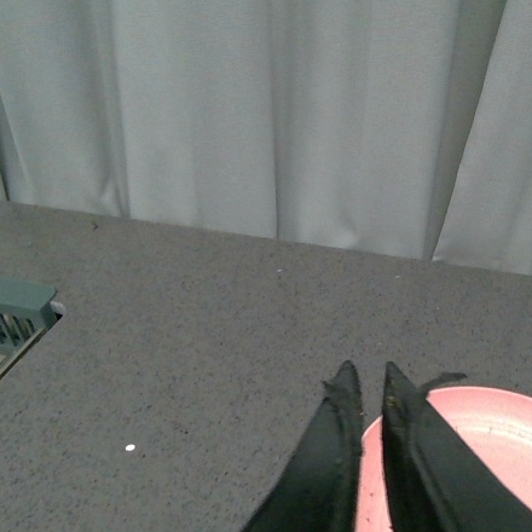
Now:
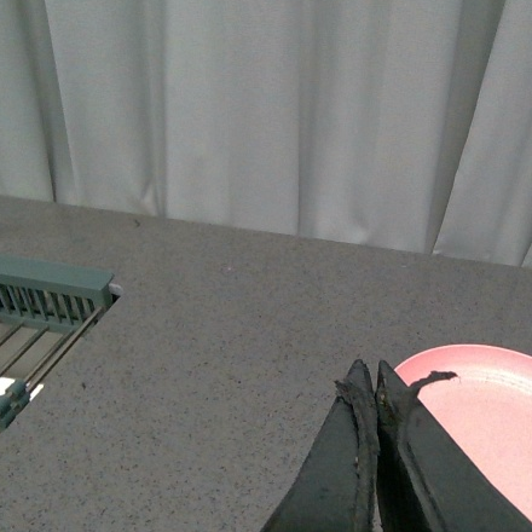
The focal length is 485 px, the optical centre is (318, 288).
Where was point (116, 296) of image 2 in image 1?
[59, 315]
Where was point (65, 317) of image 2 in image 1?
[6, 336]
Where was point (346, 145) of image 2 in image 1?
[328, 135]
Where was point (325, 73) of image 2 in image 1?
[300, 48]
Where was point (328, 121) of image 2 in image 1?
[305, 106]
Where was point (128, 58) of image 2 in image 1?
[70, 34]
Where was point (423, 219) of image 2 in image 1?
[420, 221]
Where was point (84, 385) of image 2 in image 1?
out of view
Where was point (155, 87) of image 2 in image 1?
[105, 68]
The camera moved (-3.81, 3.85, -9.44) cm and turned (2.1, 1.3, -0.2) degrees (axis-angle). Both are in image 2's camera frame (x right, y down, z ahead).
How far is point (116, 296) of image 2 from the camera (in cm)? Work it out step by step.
In image 1: (59, 315)
Lens distortion: small
Corrected for the turn = (59, 315) rotated by (-2.1, -1.3, 0.2) degrees = (44, 332)
Shift in x = 44 - 116 = -72 px
Pixels from centre = 44 - 318 = -274 px
Depth = (focal length · move right - pixels from centre · move ahead) / shift = (485 · (-3.81) - (-274) · (-9.44)) / (-72) = (-1847.85 - 2586.56) / (-72) = -4434.41 / (-72) = 61.6 cm
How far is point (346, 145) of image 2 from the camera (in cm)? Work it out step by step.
In image 1: (328, 135)
Lens distortion: small
Corrected for the turn = (328, 135) rotated by (-2.1, -1.3, 0.2) degrees = (317, 154)
Shift in x = 317 - 346 = -29 px
Pixels from centre = 317 - 318 = -1 px
Depth = (focal length · move right - pixels from centre · move ahead) / shift = (485 · (-3.81) - (-1) · (-9.44)) / (-29) = (-1847.85 - 9.44) / (-29) = -1857.29 / (-29) = 64.0 cm
